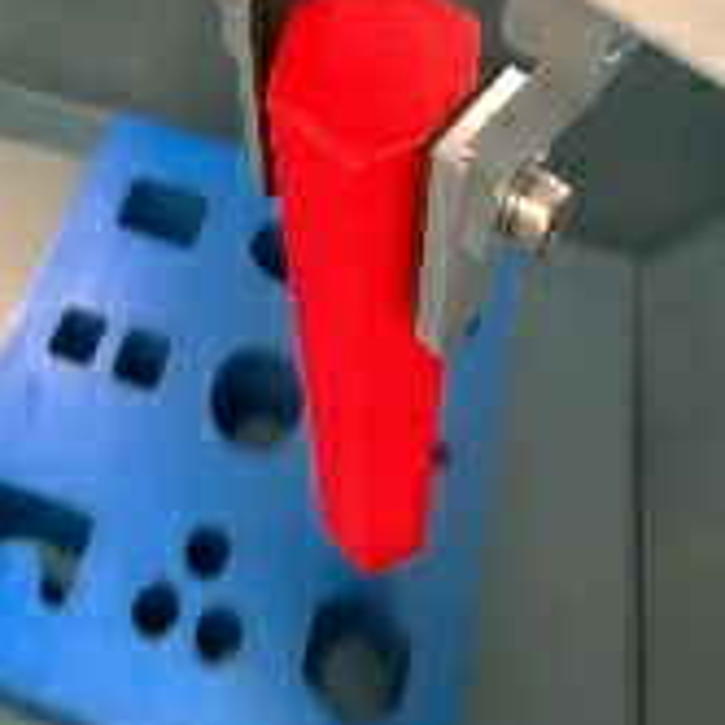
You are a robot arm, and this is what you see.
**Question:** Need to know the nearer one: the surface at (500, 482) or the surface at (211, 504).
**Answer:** the surface at (211, 504)

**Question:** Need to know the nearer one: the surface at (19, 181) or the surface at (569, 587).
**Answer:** the surface at (569, 587)

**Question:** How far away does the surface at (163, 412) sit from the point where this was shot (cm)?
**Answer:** 30.8 centimetres

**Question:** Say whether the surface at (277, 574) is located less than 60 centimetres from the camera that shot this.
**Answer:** yep

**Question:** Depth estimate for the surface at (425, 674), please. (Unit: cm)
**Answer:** 27.2 centimetres

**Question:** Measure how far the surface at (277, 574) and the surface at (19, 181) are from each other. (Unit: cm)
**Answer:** 27.2 centimetres

